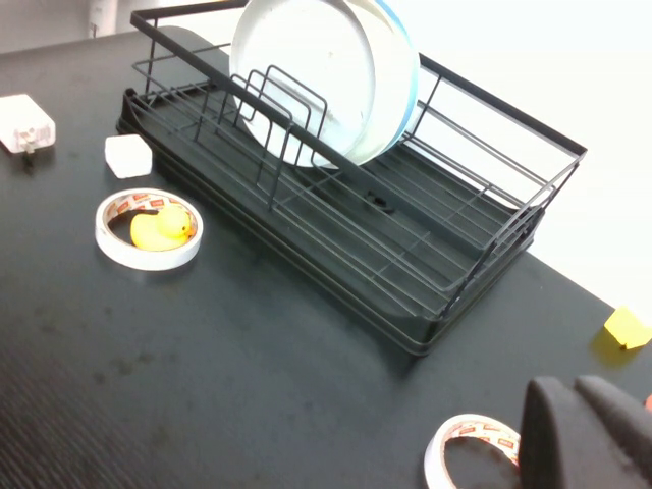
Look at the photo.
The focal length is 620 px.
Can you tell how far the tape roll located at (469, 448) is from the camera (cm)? approx. 49.4 centimeters
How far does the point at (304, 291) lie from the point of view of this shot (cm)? approx. 57.0 centimeters
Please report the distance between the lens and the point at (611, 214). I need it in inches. approx. 27.5 inches
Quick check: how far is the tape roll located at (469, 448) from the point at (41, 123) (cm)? approx. 49.1 centimeters
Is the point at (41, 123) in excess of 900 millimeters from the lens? no
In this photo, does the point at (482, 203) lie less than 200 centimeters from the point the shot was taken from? yes
